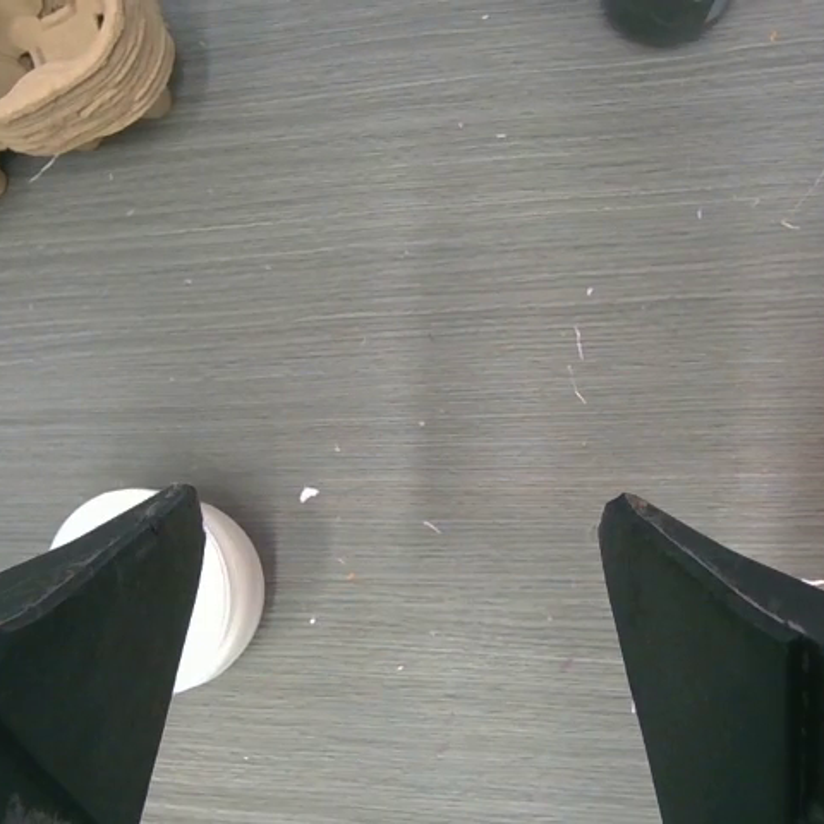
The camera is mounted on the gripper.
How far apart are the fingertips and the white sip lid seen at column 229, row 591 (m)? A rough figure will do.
0.20

